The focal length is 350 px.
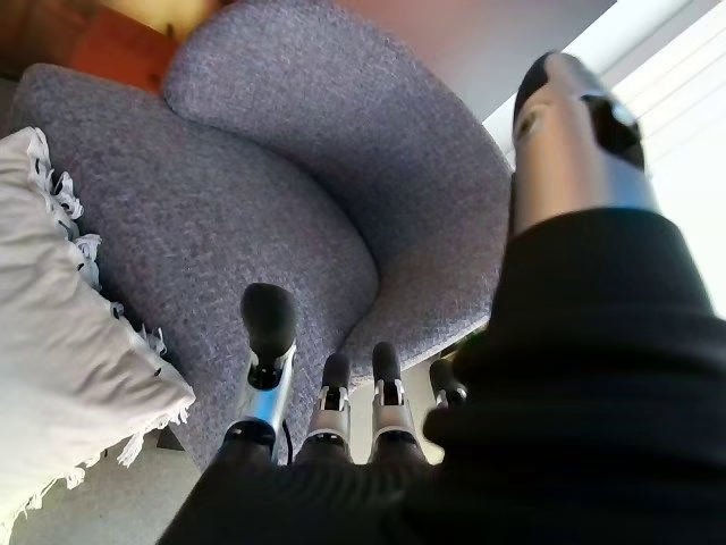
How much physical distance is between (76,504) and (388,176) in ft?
2.80

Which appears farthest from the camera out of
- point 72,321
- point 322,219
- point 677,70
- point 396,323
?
point 677,70

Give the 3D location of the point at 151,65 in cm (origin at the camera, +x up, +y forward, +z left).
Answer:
(64.2, 105.0, 63.8)

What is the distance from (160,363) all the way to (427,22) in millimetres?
1121

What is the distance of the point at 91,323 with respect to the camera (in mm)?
371

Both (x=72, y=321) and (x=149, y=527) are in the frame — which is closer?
(x=72, y=321)

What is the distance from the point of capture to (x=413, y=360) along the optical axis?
0.51 metres

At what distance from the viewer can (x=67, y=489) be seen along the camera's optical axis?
52.4cm

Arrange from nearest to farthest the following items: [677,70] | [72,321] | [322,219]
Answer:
[72,321] → [322,219] → [677,70]

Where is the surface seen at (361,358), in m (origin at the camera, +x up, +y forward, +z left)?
(-0.122, 0.532, 0.002)

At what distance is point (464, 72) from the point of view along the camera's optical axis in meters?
1.00

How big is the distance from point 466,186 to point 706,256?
1.16 m

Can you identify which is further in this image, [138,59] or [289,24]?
[138,59]

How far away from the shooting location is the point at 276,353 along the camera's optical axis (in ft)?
0.30

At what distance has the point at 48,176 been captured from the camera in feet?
1.41

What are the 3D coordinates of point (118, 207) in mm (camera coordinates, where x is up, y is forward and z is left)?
(88, 429, 301)

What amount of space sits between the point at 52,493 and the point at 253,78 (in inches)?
29.38

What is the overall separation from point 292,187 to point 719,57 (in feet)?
4.42

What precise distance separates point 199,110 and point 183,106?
0.03 metres

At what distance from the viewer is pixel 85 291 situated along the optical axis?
38.6 centimetres

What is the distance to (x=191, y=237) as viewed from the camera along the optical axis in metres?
0.46

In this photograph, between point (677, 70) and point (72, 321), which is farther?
point (677, 70)

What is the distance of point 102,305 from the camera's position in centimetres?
39.1
